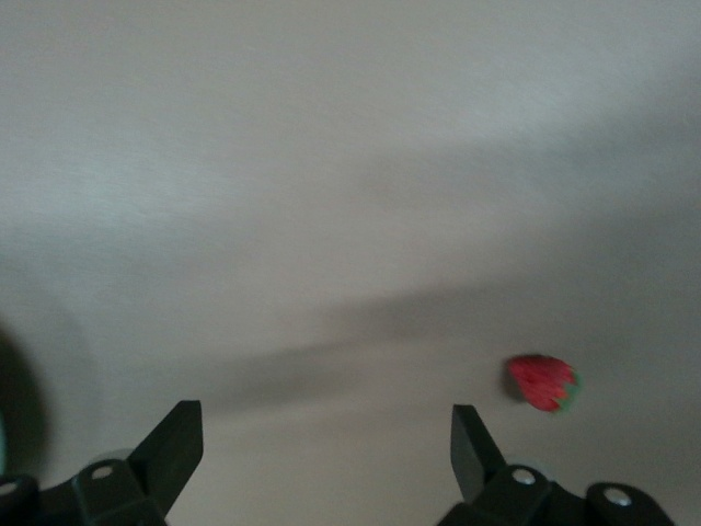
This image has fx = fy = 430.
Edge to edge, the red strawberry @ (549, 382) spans 3.0 centimetres.
